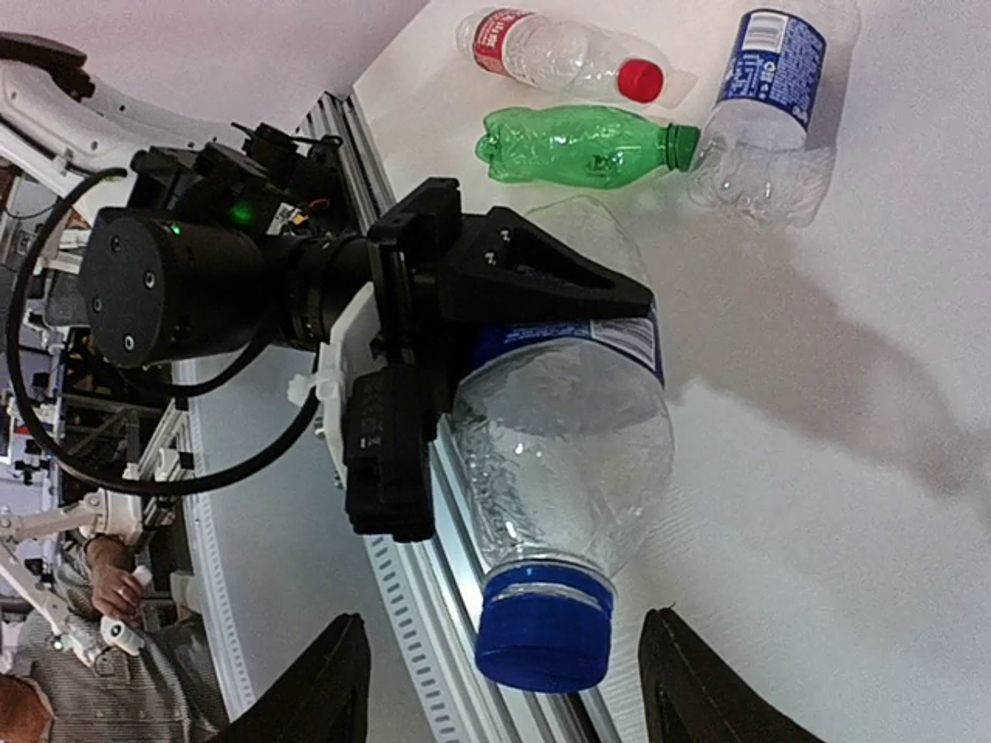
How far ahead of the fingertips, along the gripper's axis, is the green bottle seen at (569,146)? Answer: The green bottle seen at (569,146): 30.9 cm.
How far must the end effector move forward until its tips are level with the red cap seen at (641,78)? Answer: 30.9 cm forward.
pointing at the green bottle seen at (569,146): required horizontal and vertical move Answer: Just 4.9 cm to the right and 8.4 cm up.
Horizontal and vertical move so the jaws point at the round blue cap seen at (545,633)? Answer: Jog 0.8 cm to the right and 0.3 cm up.
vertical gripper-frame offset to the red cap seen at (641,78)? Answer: It's 13.7 cm up.
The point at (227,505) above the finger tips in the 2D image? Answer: Yes.
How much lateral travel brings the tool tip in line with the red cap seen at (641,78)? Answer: 9.9 cm to the right, more or less.
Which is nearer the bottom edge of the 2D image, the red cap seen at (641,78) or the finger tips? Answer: The finger tips are closer to the bottom edge than the red cap seen at (641,78).
